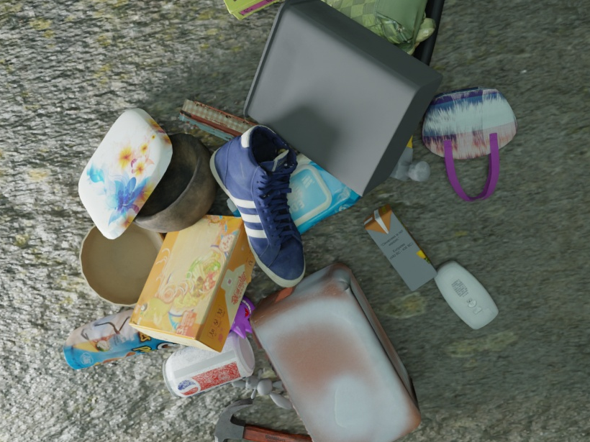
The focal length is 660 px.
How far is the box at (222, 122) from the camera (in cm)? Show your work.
Opposite edges: (180, 109), (244, 132)
True size parallel to the image plane ≈ 10.8 cm
Size in pixels = √((244 - 180)² + (132 - 109)²) = 68 px
Distance = focal length × true size / size in pixels = 660 × 10.8 / 68 = 104.8 cm
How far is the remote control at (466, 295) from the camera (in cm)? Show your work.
Opposite edges: (441, 265), (489, 323)
True size parallel to the image plane ≈ 11.8 cm
Size in pixels = √((489 - 441)² + (323 - 265)²) = 75 px
Distance = focal length × true size / size in pixels = 660 × 11.8 / 75 = 103.8 cm
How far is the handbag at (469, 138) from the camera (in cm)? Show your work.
Opposite edges: (469, 88), (469, 201)
True size parallel to the image plane ≈ 17.1 cm
Size in pixels = 201 - 88 = 113 px
Distance = focal length × true size / size in pixels = 660 × 17.1 / 113 = 99.9 cm
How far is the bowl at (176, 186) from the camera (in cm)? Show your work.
Opposite edges: (197, 138), (158, 232)
True size parallel to the image plane ≈ 16.0 cm
Size in pixels = √((197 - 158)² + (232 - 138)²) = 102 px
Distance = focal length × true size / size in pixels = 660 × 16.0 / 102 = 103.5 cm
